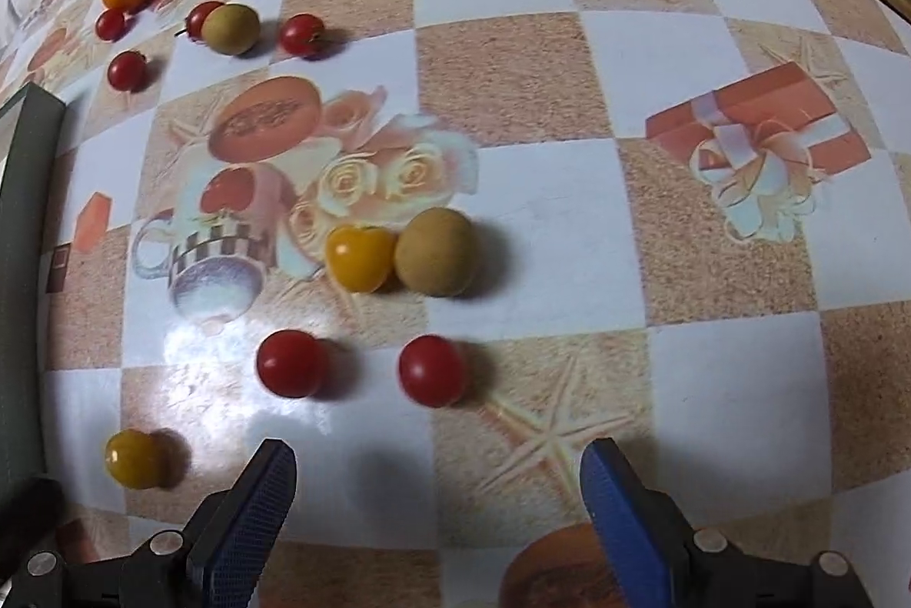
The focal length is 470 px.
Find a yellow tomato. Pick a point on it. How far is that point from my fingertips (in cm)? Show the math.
Where the fingertips would meet: pixel (440, 455), depth: about 12.9 cm
Yellow tomato: pixel (360, 258), depth: about 13.1 cm
Forward = object depth - fingertip depth = 13.1 - 12.9 = 0.2 cm
Right of the fingertips: about -2.2 cm
Down from the fingertips: about -5.5 cm
Total distance = sqrt(forward^2 + right^2 + down^2) = sqrt(0.2^2 + (-2.2)^2 + (-5.5)^2) = 5.9 cm
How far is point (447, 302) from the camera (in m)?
0.14
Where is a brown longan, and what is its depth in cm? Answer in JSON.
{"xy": [435, 250], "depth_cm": 12.4}
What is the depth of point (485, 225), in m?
0.14
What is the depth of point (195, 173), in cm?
17.1
